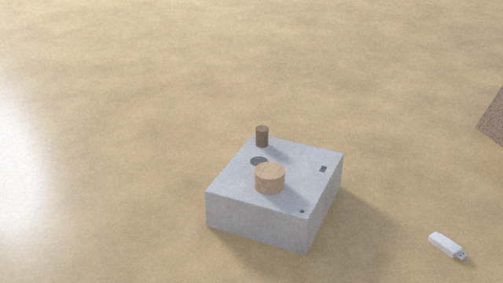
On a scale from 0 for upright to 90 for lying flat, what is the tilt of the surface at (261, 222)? 0°.
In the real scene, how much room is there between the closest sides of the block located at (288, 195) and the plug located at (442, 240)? 0.087 meters.
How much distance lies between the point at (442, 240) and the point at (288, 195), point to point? 0.131 meters.
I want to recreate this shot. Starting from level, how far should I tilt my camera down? 32°.
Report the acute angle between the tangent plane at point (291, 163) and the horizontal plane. 0°.
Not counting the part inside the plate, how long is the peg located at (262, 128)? 0.018 meters.
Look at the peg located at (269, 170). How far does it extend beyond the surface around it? 0.016 meters.
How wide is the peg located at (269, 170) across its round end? 0.026 meters.
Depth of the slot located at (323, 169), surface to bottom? 0.004 meters.
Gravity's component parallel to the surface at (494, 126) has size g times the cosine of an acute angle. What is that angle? 25°.
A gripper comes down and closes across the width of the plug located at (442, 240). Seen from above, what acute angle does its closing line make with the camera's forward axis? 55°.
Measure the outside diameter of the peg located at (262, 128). 0.012 meters.
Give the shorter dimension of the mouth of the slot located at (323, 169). 0.005 meters.
